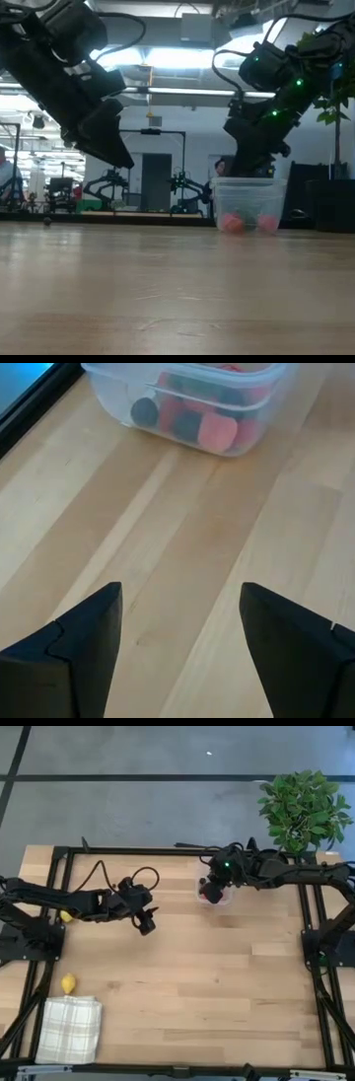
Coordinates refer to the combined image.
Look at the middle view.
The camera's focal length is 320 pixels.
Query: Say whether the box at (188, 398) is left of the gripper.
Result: nope
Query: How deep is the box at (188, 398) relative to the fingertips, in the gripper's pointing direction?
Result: approximately 14.9 cm
